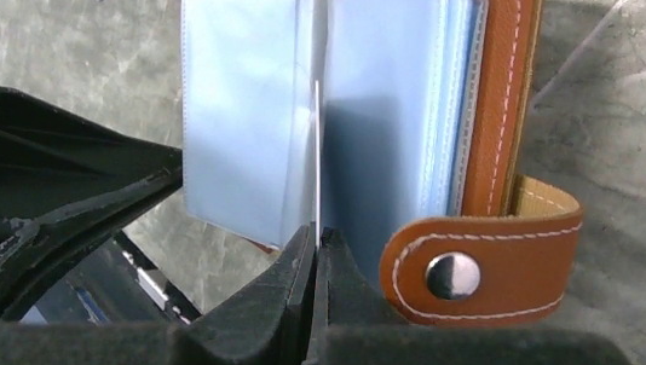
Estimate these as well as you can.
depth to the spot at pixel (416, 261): 10 cm
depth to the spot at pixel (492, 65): 11 cm
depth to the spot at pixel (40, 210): 19 cm
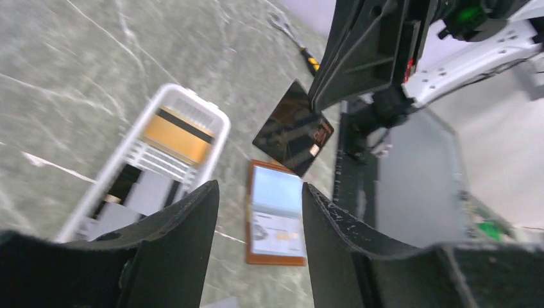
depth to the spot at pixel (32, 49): 34 cm
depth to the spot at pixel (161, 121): 38 cm
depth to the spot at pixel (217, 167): 42 cm
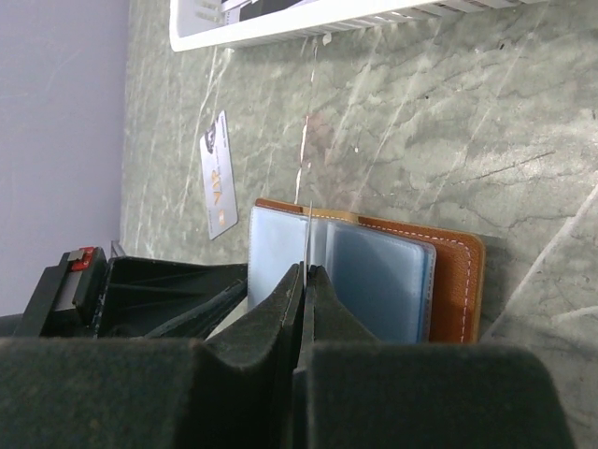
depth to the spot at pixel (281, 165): 23 cm
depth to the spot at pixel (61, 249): 66 cm
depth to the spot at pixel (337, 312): 10 cm
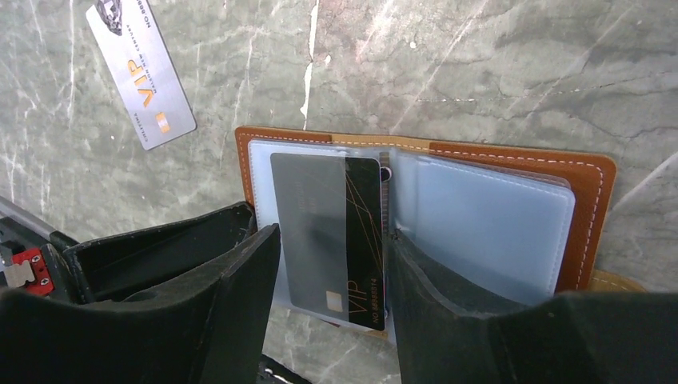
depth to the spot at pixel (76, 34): 21 cm
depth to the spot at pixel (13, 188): 34 cm
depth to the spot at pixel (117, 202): 26 cm
